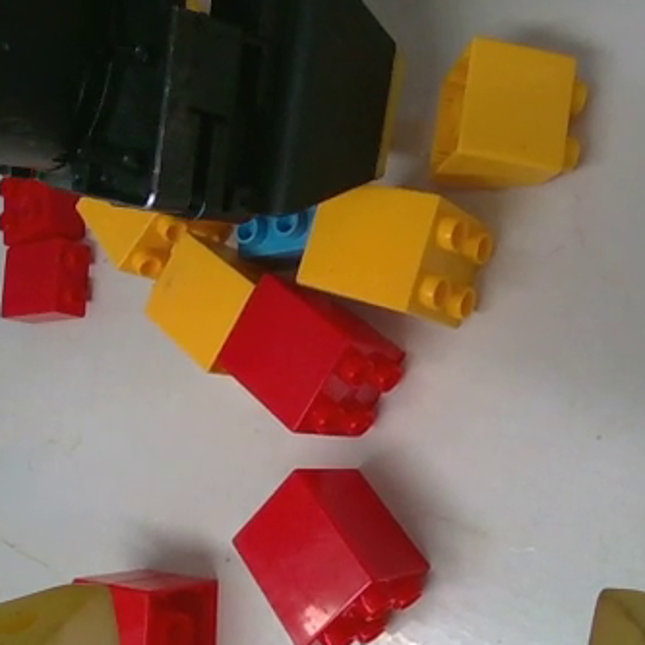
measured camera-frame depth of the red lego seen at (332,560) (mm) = 200
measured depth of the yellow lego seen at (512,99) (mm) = 196
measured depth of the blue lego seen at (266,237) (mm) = 242
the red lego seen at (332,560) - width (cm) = 4.2
